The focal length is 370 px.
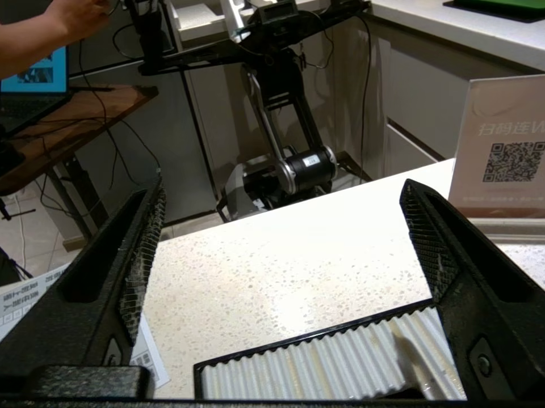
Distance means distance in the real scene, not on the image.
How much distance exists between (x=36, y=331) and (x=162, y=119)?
1547 mm

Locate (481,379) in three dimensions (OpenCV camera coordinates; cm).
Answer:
(4.8, 4.1, 8.7)

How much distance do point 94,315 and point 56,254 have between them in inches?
75.98

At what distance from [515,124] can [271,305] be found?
270 mm

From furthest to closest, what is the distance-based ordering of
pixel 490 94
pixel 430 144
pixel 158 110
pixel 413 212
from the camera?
pixel 158 110 → pixel 430 144 → pixel 490 94 → pixel 413 212

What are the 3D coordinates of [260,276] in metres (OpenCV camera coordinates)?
(-0.012, 0.074, 0.378)

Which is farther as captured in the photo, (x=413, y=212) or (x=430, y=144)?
(x=430, y=144)

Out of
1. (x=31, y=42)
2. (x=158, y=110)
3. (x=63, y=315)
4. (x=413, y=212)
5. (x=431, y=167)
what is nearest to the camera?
(x=63, y=315)

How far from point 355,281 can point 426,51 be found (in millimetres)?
973

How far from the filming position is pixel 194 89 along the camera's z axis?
1.539 m

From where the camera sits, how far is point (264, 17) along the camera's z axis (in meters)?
1.050

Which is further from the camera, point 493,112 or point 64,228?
point 64,228

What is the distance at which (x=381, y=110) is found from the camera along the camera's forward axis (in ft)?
4.744

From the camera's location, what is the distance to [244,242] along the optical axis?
420 millimetres

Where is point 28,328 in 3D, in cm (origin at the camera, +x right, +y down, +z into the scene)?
(-4.9, 2.5, 7.1)

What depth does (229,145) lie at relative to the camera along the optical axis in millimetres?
1749

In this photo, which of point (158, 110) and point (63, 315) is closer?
point (63, 315)

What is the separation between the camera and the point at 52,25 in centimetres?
62.0

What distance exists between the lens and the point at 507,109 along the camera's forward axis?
1.059ft

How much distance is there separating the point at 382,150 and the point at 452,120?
455 mm

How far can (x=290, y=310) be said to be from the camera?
0.342 m

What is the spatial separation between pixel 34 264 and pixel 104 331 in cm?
194.7

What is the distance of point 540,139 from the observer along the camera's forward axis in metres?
0.334
